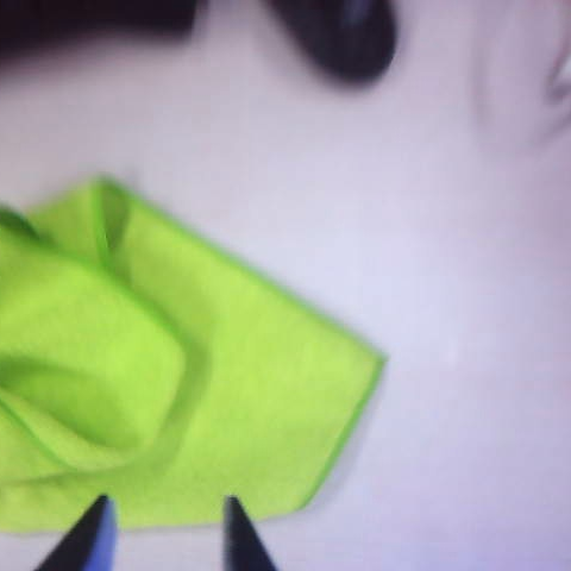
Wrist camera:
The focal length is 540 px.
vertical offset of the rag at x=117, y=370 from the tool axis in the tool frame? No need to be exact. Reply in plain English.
You'd move 8 cm down.

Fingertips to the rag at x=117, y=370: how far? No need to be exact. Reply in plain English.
roughly 17 cm

